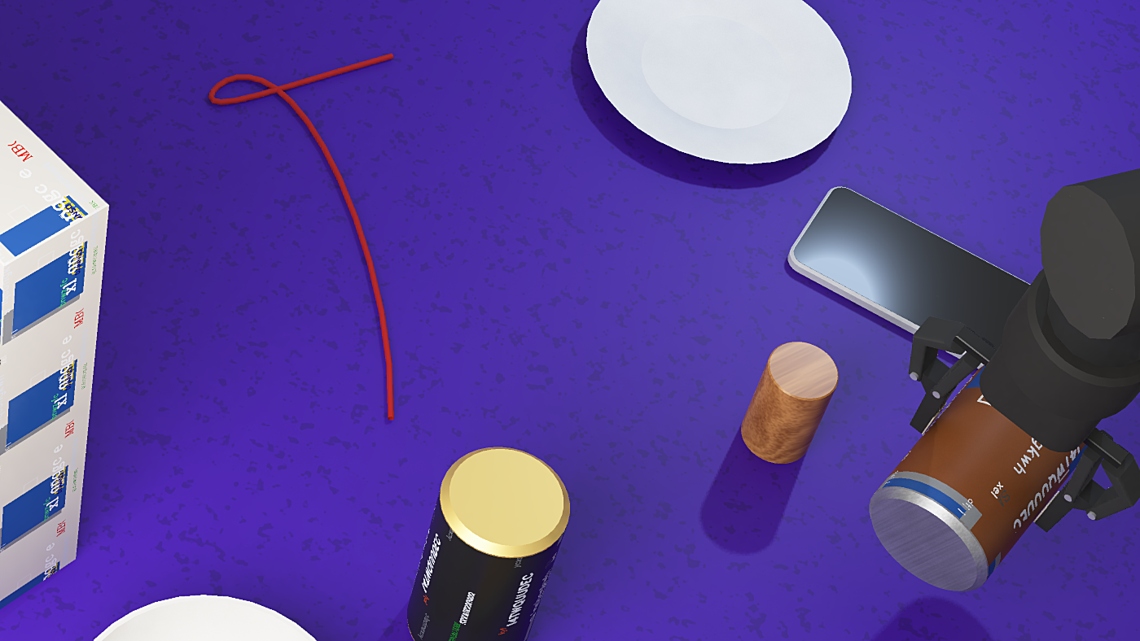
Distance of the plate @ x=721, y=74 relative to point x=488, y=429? 0.33 meters
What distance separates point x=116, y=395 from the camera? Roughly 1.49 meters from the viewpoint.
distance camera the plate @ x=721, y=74 That's 1.73 meters.
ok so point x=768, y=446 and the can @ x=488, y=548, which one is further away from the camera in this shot Point x=768, y=446 sits farther back.
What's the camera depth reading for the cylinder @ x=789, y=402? Approximately 1.51 meters.
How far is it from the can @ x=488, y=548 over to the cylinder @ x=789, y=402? I'd say 0.25 meters.
